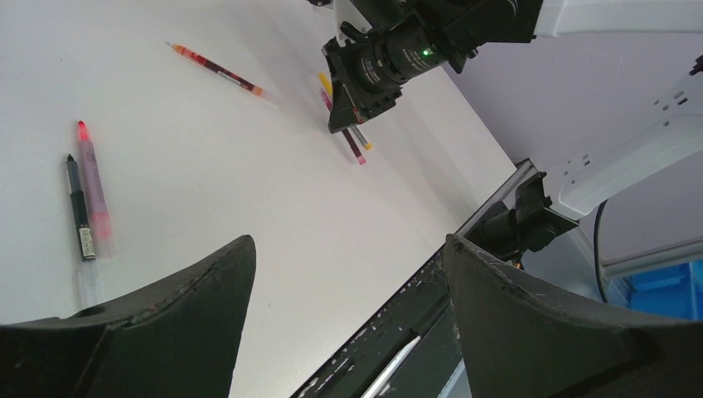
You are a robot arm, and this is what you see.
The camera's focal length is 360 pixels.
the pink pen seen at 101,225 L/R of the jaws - Left
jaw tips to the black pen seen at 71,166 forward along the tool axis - 5.7 inches
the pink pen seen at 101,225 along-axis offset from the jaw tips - 4.0 inches
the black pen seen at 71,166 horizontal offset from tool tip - Left 9.9 inches
